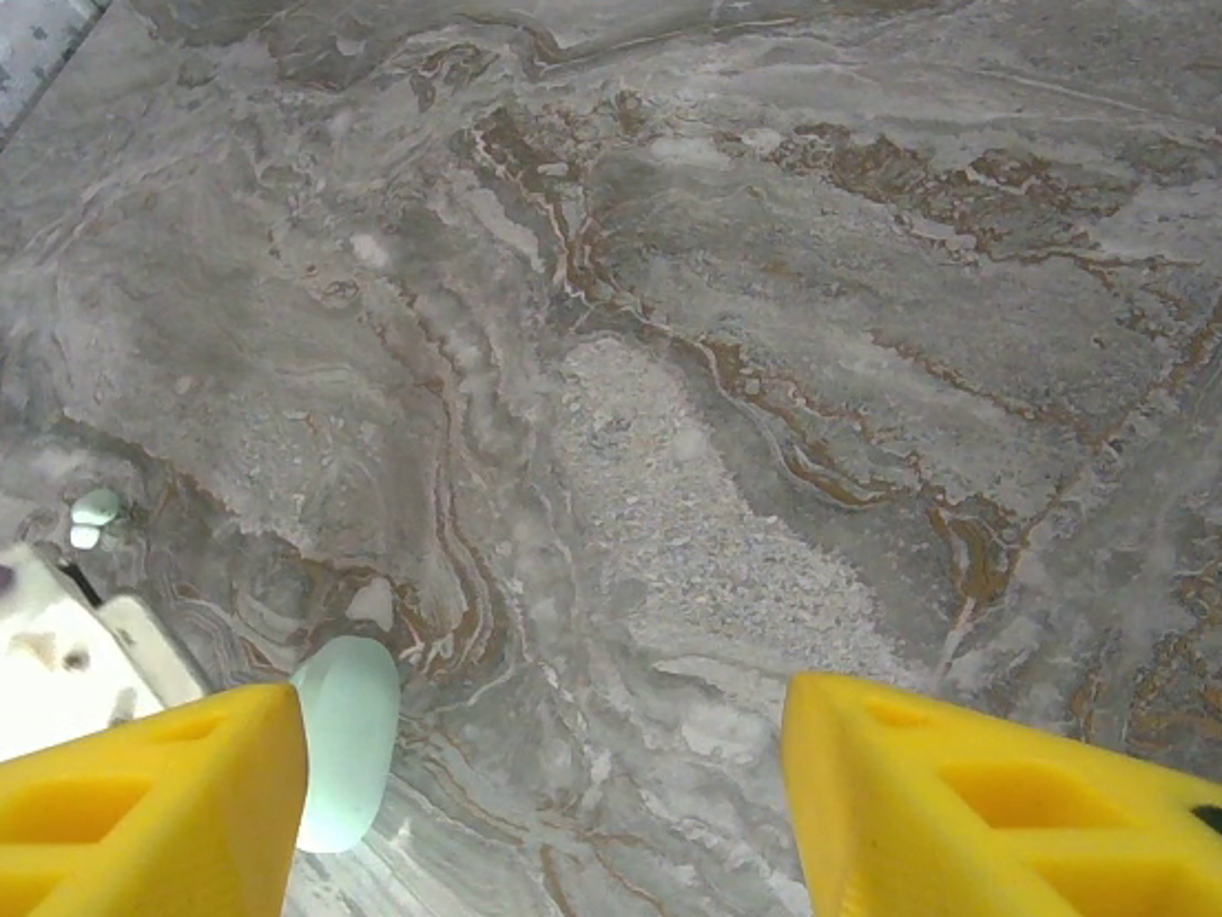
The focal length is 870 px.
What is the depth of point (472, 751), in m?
0.27
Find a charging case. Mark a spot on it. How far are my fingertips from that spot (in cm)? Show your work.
Where the fingertips would meet: pixel (543, 720), depth ≈ 9.3 cm
Charging case: pixel (348, 743), depth ≈ 25.1 cm
Forward = object depth - fingertip depth = 25.1 - 9.3 = 15.8 cm
Right of the fingertips ≈ -5.5 cm
Down from the fingertips ≈ 6.7 cm
Straight-line distance = sqrt(forward^2 + right^2 + down^2) = sqrt(15.8^2 + (-5.5)^2 + 6.7^2) = 18.0 cm
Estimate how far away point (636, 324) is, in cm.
32.8
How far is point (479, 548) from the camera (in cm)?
30.7
